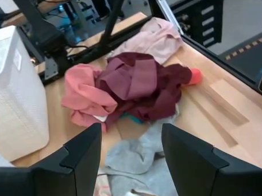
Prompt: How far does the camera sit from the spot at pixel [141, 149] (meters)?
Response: 0.308 meters

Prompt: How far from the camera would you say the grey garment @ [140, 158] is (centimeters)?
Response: 30.5 centimeters

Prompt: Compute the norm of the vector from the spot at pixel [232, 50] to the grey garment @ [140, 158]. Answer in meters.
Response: 1.630 meters

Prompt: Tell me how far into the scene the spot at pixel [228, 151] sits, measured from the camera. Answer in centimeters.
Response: 31.2 centimeters

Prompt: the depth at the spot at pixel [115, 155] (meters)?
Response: 0.349 meters

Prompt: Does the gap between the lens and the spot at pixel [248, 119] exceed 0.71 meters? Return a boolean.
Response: false

